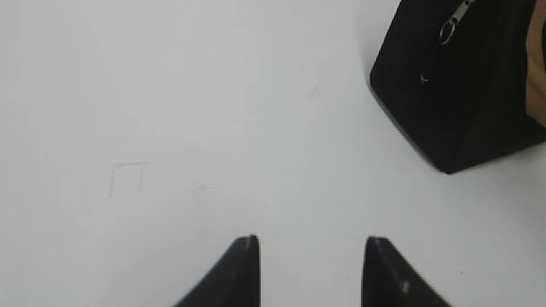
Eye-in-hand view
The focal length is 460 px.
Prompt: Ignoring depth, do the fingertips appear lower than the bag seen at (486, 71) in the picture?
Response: yes

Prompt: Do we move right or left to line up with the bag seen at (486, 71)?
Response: right

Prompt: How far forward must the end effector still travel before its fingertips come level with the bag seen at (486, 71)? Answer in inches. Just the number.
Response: 8.0

